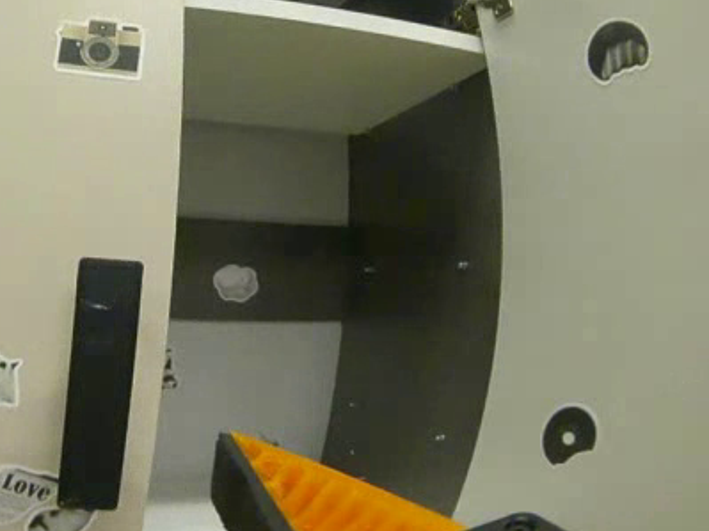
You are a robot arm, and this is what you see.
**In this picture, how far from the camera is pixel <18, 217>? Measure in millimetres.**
Roughly 251 mm from the viewpoint.

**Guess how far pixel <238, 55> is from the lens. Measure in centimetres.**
Approximately 40.1 cm.

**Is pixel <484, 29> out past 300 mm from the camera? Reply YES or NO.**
YES

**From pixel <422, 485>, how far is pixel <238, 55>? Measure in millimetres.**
Best guess: 436 mm.

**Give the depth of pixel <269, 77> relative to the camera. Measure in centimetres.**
About 45.5 cm from the camera.

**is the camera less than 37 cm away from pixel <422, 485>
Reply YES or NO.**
NO

